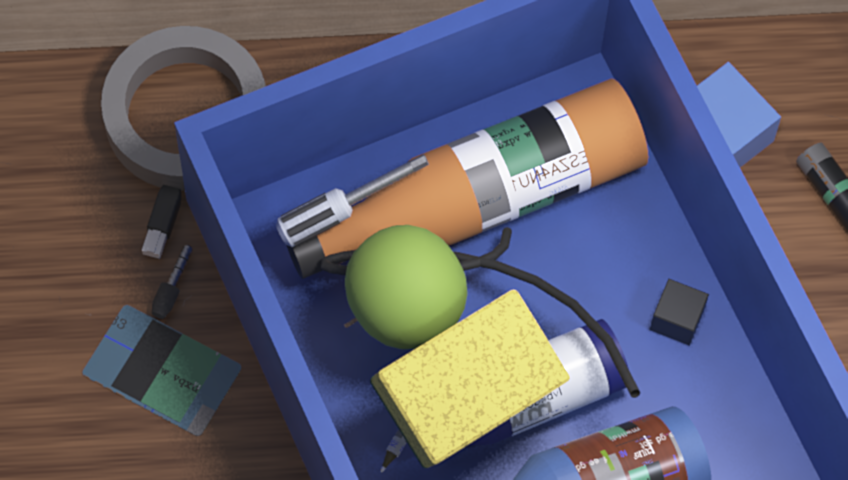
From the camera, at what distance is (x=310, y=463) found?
177.7cm

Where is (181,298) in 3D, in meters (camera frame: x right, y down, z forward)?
(-0.153, 0.037, 1.852)

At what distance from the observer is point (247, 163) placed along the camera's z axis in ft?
6.021

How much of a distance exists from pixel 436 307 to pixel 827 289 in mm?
279

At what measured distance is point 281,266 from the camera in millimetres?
1858

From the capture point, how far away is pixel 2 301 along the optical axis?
185.0 centimetres

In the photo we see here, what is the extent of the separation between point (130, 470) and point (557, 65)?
0.383 meters

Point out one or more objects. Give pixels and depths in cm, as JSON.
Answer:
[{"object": "plug", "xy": [170, 288], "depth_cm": 184.1}, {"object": "block", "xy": [679, 312], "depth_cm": 182.1}]

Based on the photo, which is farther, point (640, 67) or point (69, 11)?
point (69, 11)

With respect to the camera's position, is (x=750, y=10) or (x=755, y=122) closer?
(x=755, y=122)

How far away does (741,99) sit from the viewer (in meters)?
1.867

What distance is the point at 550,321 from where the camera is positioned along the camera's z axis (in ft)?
6.059

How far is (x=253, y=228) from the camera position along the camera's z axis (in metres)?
1.868

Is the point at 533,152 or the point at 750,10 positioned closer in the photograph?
the point at 533,152

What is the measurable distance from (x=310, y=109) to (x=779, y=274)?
30.6 cm

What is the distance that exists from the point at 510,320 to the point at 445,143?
0.678 ft

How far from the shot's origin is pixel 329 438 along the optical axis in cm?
169.3

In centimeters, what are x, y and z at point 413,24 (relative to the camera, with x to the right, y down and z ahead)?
(-1.0, -21.4, 290.8)
